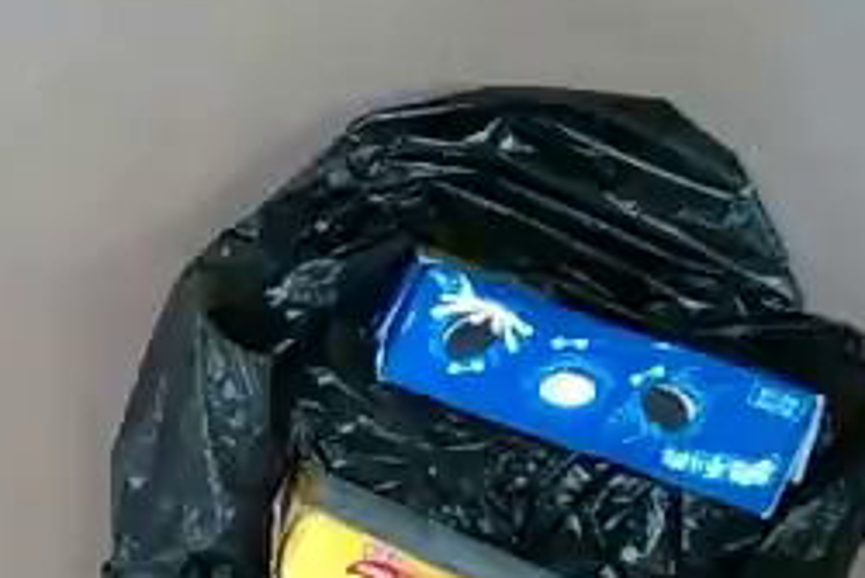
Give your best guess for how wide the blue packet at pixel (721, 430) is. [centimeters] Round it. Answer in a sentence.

In reality, the blue packet at pixel (721, 430) is 5 centimeters wide.

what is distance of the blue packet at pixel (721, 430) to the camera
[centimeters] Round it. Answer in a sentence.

Along the camera's viewing axis, the blue packet at pixel (721, 430) is 54 centimeters out.

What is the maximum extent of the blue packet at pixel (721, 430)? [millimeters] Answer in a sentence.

The span of the blue packet at pixel (721, 430) along its longest direction is 182 millimeters.

